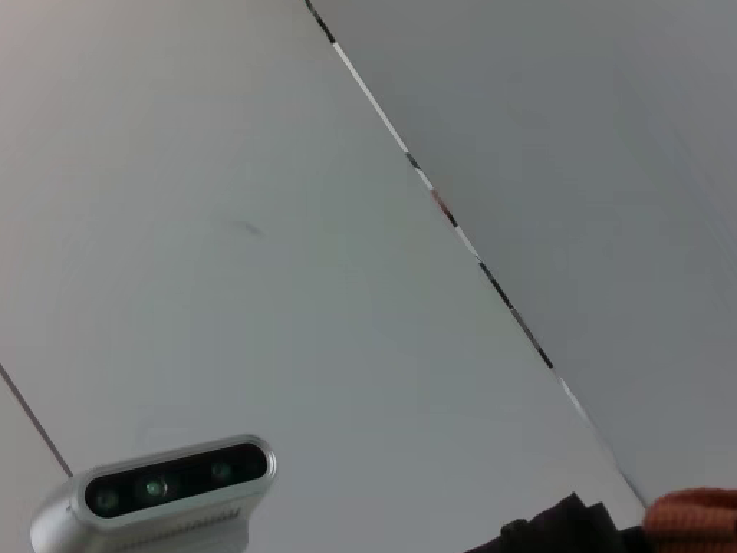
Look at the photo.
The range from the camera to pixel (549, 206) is 712 millimetres.
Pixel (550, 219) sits 716 millimetres from the camera.
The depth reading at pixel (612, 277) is 706 millimetres.
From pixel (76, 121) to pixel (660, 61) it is 472 millimetres.
